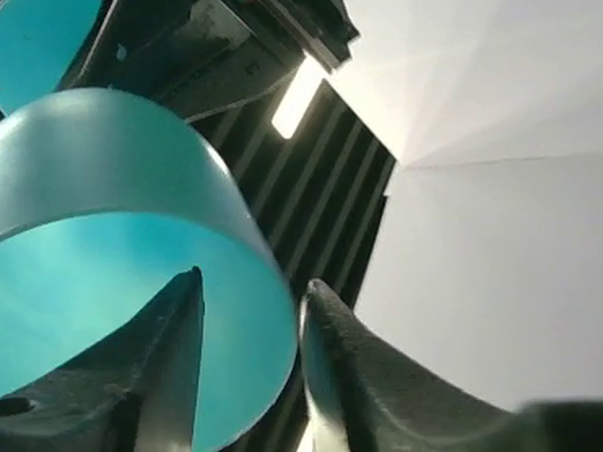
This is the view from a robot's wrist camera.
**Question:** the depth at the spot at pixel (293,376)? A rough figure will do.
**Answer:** 258 centimeters

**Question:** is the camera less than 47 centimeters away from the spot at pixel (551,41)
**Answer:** No

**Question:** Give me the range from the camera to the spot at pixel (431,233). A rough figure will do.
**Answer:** 101 centimeters

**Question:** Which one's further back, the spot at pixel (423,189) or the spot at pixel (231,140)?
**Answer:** The spot at pixel (231,140)

